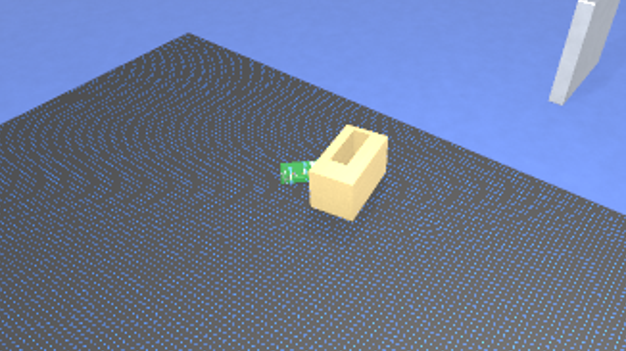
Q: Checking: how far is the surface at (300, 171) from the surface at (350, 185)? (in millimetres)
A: 140
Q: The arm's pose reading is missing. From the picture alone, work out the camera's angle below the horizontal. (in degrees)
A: 41
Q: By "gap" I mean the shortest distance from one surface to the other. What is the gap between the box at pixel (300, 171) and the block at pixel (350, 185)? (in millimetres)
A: 13
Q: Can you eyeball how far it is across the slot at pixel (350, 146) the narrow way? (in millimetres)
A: 28
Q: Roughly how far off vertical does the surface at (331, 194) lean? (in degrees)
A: 0
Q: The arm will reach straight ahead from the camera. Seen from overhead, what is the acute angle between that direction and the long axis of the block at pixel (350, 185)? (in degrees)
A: 31
